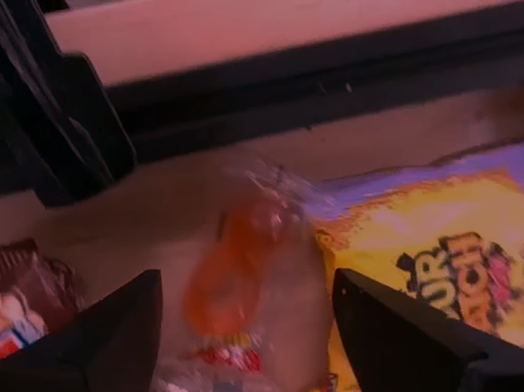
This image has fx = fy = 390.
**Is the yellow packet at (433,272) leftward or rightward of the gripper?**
Right.

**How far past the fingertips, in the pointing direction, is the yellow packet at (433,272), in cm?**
~0.8 centimeters.

